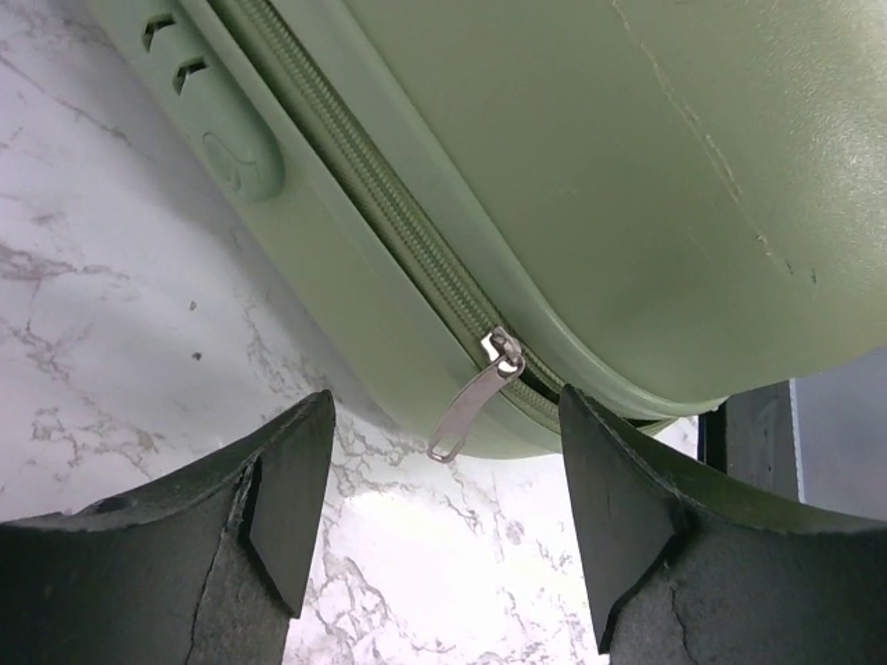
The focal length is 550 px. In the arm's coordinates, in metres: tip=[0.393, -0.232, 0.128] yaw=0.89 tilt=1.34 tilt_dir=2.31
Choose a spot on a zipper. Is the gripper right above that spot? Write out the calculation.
Zipper: at (264, 35)
Spot straight below the gripper: (302, 469)
Error right in the image: about -0.064 m
Error up in the image: about 0.098 m
Image right, in the arm's axes = (cos(yaw), sin(yaw)) = (cos(0.89), sin(0.89)) = (0.629, 0.777)
Image up, in the arm's axes = (-sin(yaw), cos(yaw)) = (-0.777, 0.629)
Move = error right * image right + error up * image up = -0.064 * (0.629, 0.777) + 0.098 * (-0.777, 0.629) = (-0.116, 0.012) m
Target = tip + move = (0.393, -0.232) + (-0.116, 0.012) = (0.277, -0.220) m
Distance to move = sqrt((-0.116)^2 + 0.012^2) = 0.117 m
Lined up (within 0.02 m)? 0.117 >= 0.02, so no
